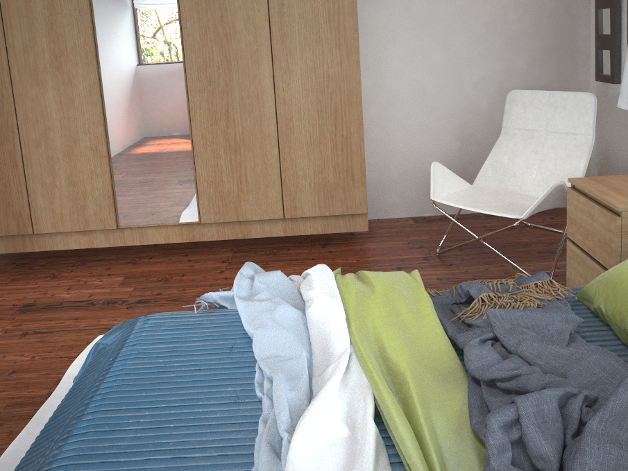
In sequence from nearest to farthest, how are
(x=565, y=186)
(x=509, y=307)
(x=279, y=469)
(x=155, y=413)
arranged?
(x=279, y=469), (x=155, y=413), (x=509, y=307), (x=565, y=186)

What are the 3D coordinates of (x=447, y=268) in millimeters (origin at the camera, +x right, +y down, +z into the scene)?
(653, 154, 3031)

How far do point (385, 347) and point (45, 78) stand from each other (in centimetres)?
231

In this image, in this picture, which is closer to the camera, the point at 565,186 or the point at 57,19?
the point at 565,186

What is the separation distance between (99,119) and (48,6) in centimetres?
61

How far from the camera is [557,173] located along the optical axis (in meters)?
3.02

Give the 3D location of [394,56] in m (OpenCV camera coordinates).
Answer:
(0.48, -1.06, 3.50)

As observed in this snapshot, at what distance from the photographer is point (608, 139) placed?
11.2 feet

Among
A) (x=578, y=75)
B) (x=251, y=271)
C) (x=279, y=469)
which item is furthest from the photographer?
(x=578, y=75)

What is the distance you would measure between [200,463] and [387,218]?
2612 millimetres

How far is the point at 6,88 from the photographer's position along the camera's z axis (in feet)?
9.78

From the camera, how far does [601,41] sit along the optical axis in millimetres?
3248

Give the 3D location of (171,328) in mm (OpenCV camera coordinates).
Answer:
(-441, 282, 1954)

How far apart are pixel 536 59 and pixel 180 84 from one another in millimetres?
2098

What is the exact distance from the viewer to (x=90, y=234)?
3.27 meters

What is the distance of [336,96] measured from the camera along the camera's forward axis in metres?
2.99

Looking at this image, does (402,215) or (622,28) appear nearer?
(622,28)

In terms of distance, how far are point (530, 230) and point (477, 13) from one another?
130cm

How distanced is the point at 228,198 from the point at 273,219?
0.27 metres

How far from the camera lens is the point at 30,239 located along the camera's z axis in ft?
10.8

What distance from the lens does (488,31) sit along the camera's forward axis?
345 centimetres

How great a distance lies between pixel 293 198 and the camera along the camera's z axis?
3.17 m

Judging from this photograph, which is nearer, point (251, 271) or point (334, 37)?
point (251, 271)
